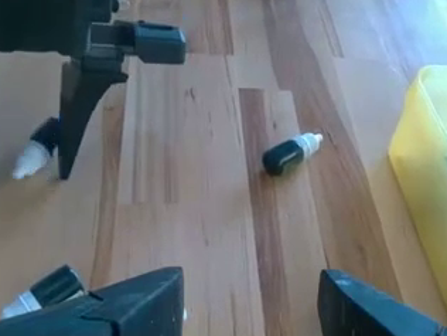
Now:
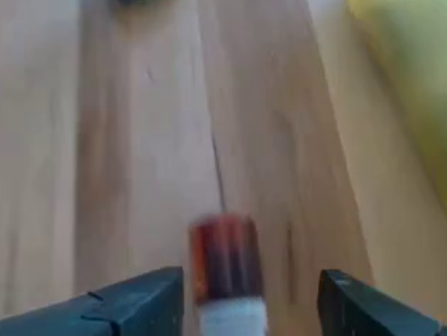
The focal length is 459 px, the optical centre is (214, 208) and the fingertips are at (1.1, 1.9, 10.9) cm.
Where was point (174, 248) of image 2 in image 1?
[311, 313]
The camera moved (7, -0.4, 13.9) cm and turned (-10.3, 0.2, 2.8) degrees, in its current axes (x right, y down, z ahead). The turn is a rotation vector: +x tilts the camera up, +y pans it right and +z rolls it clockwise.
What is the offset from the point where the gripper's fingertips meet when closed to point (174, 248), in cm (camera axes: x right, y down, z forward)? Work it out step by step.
Same point in image 1: (311, 313)
Lens distortion: small
Corrected for the turn = (311, 313) rotated by (10.3, -0.2, -2.8) degrees = (310, 224)
Disparity in x = 310 − 174 = 136 px
Pixels from centre = 310 − 214 = 96 px
Depth = (focal length × move right − pixels from centre × move ahead) ÷ disparity = (459 × 7 − 96 × 13.9) ÷ 136 = (3213 − 1334.4) ÷ 136 = 1878.6 ÷ 136 = 13.8 cm
Right of the camera = (x − centre x) × depth ÷ focal length = (174 − 214) × 13.8 ÷ 459 = -1.2 cm
Down from the camera = (y − centre y) × depth ÷ focal length = (248 − 208) × 13.8 ÷ 459 = 1.2 cm
From the fingertips = (right, down, depth) − fingertips = (-1.2, 1.2, 13.8) − (1.1, 1.9, 10.9) = (-2.3, -0.7, 2.9) cm
Between the fingers? no
